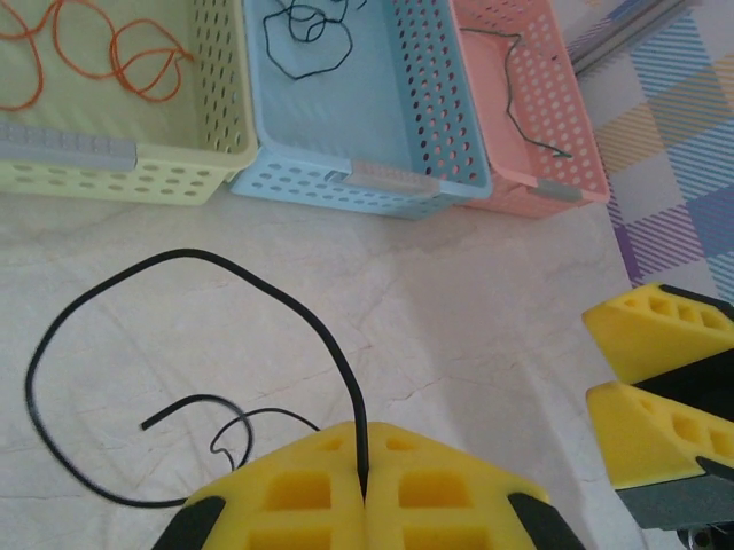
How much deeper does pixel x=265, y=179 sit in the image than pixel x=259, y=122? Give it in centimetres. Reply in plain English.
=> 4.7 cm farther.
How much deeper does pixel x=603, y=85 sit in the image than pixel x=91, y=527? Give it in centimetres. Reply in plain English.
=> 52.0 cm farther.
How much deeper does pixel x=507, y=327 sit in the image than pixel x=286, y=505? Give it in centimetres. Reply in plain English.
=> 39.2 cm farther.
Tell me the distance from the viewpoint to pixel x=708, y=469. Give it in centimetres. Reply in plain English.
=> Close to 15.0 cm.
How far apart, point to point, are pixel x=286, y=505 and pixel x=603, y=85? Give it in centimetres. Reply in plain English.
=> 87.8 cm
Measure the straight-line distance from pixel x=507, y=327 to pixel x=91, y=527. Give it in centimetres. Reply in plain English.
=> roughly 38.2 cm
